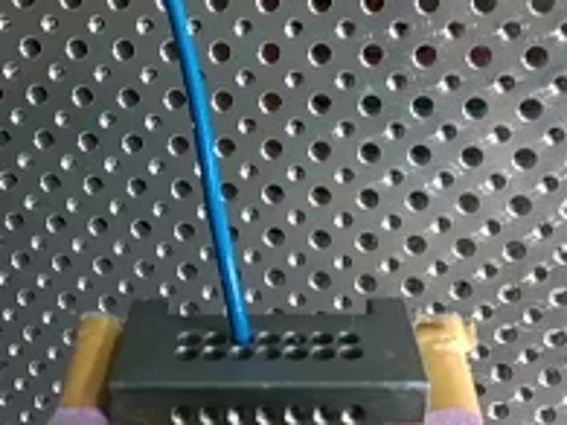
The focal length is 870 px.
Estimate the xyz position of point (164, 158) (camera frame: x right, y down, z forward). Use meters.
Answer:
(-0.051, -0.023, 0.371)

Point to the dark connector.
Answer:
[266, 406]

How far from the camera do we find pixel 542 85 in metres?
0.333

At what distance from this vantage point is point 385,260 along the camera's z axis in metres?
0.378

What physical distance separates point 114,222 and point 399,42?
0.483 feet

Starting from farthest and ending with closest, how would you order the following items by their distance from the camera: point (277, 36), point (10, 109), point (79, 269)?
point (79, 269) > point (10, 109) > point (277, 36)

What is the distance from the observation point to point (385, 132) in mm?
351

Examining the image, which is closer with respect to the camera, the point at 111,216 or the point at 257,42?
the point at 257,42

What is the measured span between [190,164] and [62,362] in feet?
0.422

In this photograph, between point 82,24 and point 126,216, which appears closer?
point 82,24

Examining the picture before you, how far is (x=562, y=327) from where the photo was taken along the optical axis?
37.4 cm

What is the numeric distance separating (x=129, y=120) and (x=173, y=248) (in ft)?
0.200

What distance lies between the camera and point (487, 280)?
14.56 inches

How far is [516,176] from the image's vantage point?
34.9cm

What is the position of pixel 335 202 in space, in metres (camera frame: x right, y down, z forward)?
(0.022, -0.004, 0.366)

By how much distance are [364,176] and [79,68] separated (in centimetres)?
12.5

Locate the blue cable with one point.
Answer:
[202, 126]

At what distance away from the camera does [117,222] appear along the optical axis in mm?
387

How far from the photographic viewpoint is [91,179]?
383mm
